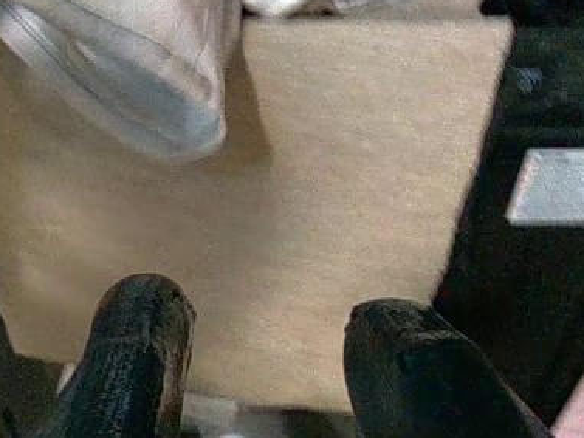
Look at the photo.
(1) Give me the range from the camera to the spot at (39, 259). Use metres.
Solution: 0.421
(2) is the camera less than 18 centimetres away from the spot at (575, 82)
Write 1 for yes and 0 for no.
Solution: 0
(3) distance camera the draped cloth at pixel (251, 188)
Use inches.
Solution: 14.1
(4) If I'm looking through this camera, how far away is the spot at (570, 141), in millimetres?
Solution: 338
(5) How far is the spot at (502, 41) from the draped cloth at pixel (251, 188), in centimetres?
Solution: 14.6
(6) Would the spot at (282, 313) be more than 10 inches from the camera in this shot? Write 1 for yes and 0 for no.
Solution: 1
